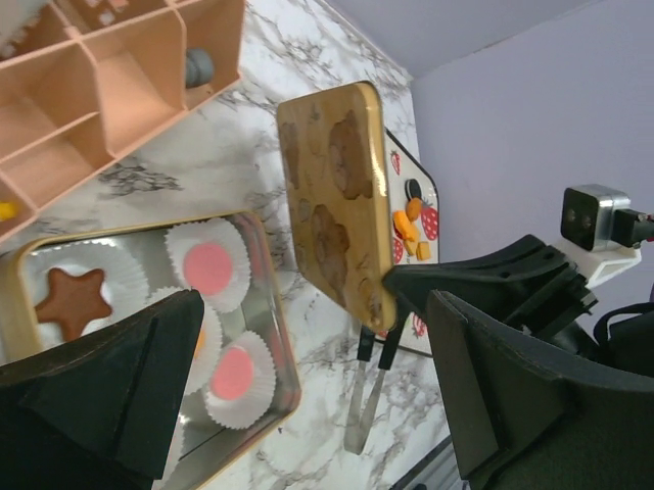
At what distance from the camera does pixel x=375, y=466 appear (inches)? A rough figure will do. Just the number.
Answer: 21
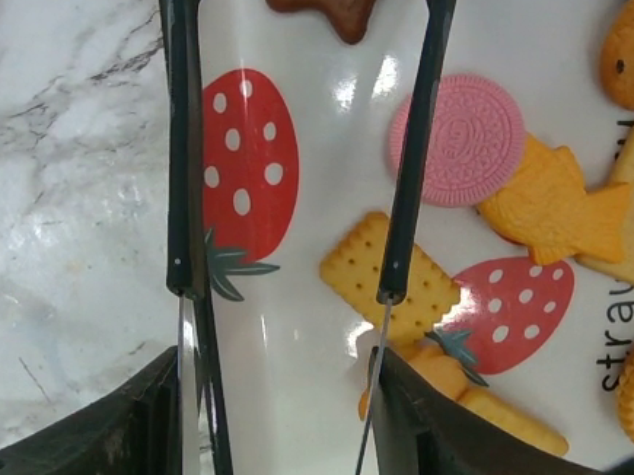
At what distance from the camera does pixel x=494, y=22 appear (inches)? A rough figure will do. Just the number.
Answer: 8
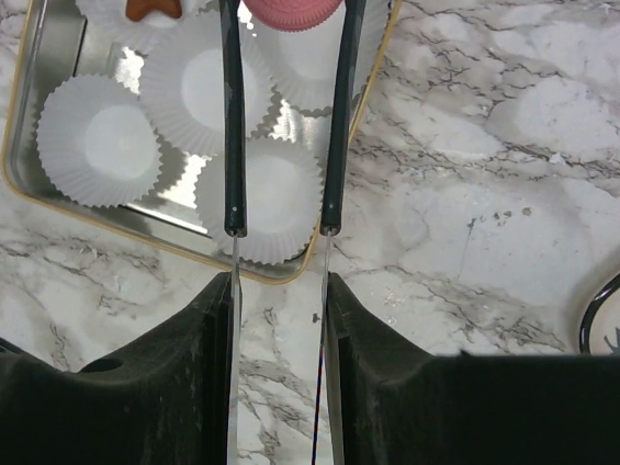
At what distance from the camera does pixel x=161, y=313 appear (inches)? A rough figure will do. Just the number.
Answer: 12
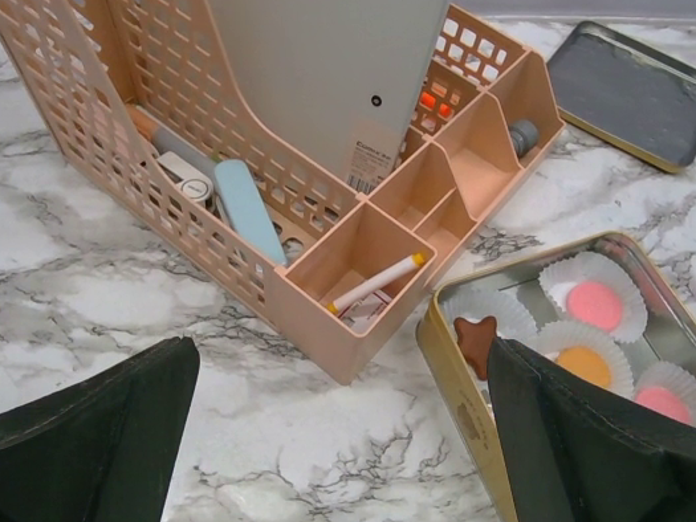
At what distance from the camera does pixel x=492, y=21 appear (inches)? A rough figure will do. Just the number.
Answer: 25
